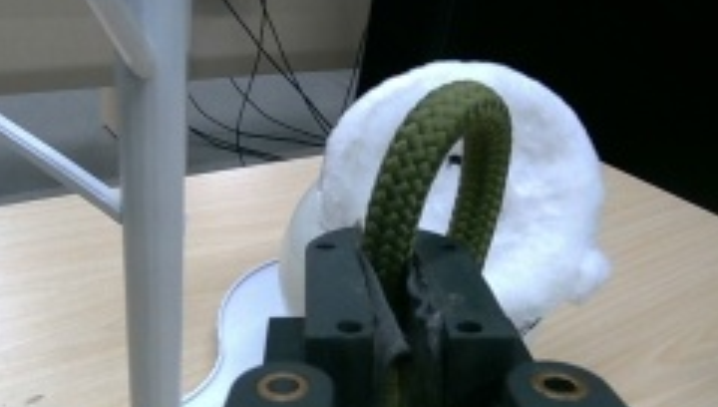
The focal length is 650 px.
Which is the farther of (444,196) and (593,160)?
(593,160)

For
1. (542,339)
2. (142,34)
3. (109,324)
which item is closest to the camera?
(142,34)

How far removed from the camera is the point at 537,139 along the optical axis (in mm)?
326

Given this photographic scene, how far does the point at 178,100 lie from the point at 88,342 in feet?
0.682

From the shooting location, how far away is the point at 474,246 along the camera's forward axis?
0.463 feet

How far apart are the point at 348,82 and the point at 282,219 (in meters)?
1.674

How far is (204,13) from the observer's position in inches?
63.39

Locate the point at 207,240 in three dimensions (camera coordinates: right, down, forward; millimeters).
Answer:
(-107, 27, 455)

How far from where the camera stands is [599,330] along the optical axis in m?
0.433

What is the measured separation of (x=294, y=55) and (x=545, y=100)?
5.098ft

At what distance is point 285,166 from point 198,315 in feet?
0.779

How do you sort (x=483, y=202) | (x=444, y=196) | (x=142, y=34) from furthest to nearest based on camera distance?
(x=444, y=196), (x=142, y=34), (x=483, y=202)

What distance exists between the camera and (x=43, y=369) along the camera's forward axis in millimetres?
318

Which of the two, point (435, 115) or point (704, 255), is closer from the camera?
point (435, 115)

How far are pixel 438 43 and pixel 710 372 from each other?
1.172 metres

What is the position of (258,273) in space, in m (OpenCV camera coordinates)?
(-0.063, 0.044, 0.400)

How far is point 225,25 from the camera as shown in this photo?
5.441 ft

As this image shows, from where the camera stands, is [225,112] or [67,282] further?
[225,112]

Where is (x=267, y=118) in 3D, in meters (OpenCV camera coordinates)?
(-0.308, -0.284, 2.181)

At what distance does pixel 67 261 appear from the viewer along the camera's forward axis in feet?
1.319

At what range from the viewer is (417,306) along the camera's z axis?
9.5 centimetres

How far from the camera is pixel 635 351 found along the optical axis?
419 millimetres

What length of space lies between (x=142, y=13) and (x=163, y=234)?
69mm
